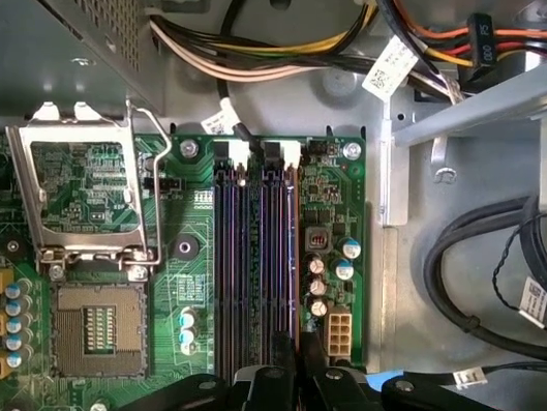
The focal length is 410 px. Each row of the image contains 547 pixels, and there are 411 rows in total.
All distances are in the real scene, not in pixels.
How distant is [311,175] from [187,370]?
10.3 centimetres

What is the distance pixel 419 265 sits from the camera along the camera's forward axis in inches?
7.89

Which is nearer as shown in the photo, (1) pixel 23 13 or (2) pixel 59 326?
(1) pixel 23 13

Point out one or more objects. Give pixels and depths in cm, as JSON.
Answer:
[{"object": "open CPU socket", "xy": [102, 327], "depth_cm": 17.7}, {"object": "ram", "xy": [297, 276], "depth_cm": 16.8}]

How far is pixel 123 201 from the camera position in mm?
177

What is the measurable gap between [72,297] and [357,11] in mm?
182

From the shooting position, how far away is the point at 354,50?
18.4 cm

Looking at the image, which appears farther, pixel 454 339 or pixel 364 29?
pixel 454 339

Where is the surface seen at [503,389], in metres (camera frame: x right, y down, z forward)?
(0.115, 0.092, 0.201)

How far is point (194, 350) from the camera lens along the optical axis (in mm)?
180

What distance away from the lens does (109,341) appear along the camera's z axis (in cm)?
17.7

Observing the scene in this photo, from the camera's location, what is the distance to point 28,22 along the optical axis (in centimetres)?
8.7

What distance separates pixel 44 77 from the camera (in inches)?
4.88

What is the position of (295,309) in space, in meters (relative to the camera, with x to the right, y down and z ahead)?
(0.009, 0.042, 0.166)

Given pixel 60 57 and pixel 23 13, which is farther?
pixel 60 57

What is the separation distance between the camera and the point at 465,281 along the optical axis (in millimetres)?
203

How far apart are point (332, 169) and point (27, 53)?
12.1 centimetres

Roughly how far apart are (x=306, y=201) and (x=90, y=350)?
116 millimetres
